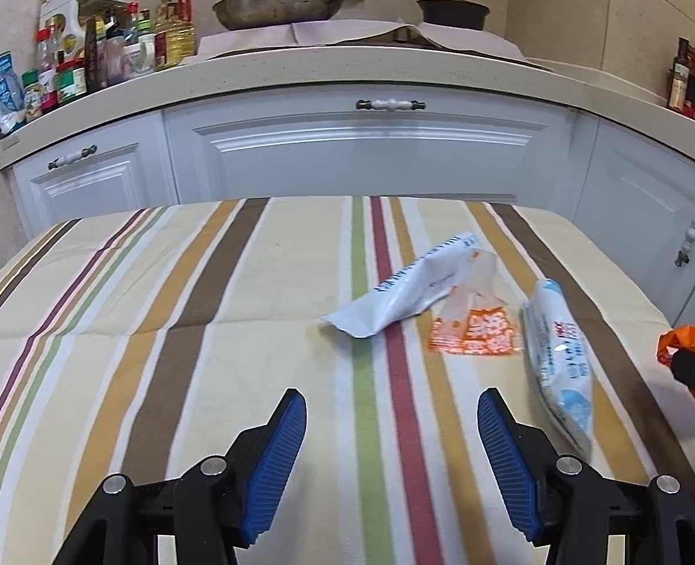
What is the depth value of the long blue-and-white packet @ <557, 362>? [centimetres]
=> approx. 16.2 centimetres
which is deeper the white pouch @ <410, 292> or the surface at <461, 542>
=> the white pouch @ <410, 292>
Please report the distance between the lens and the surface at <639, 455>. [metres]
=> approx. 0.130 metres
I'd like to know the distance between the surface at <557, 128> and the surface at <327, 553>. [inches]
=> approx. 31.4 inches
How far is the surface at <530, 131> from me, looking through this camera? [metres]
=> approx. 0.614 metres
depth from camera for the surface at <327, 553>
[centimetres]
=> approx. 11.6 centimetres
